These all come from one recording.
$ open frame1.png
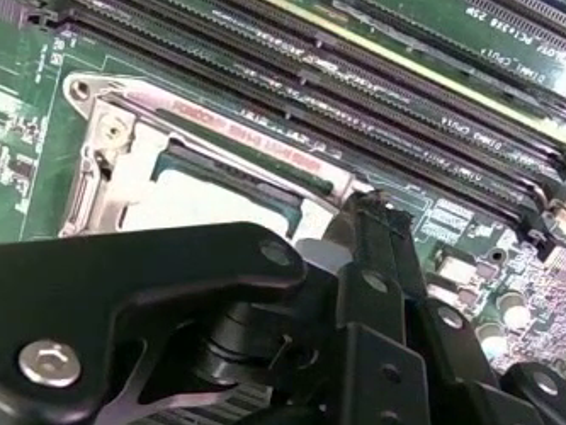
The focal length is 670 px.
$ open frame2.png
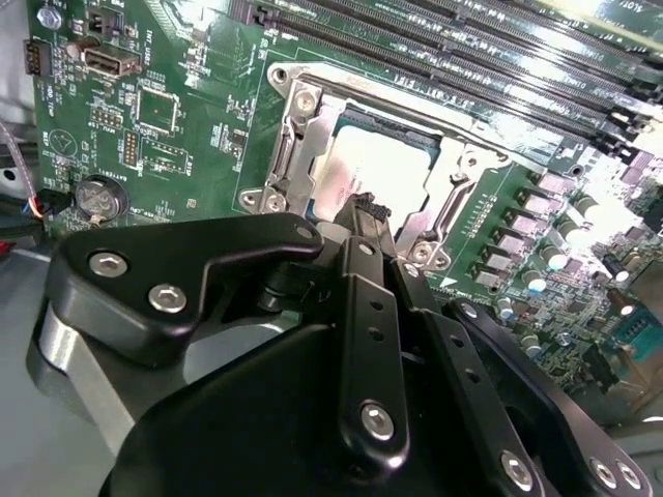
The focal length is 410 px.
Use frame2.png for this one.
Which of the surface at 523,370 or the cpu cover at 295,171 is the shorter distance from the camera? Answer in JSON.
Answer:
{"answer": "surface at 523,370"}
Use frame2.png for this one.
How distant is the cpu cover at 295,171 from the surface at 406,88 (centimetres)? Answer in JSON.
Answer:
{"answer_cm": 5.4}
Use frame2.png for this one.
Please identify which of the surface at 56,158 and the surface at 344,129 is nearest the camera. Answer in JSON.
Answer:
{"answer": "surface at 344,129"}
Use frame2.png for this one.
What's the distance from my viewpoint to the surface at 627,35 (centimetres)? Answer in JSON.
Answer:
{"answer_cm": 13.9}
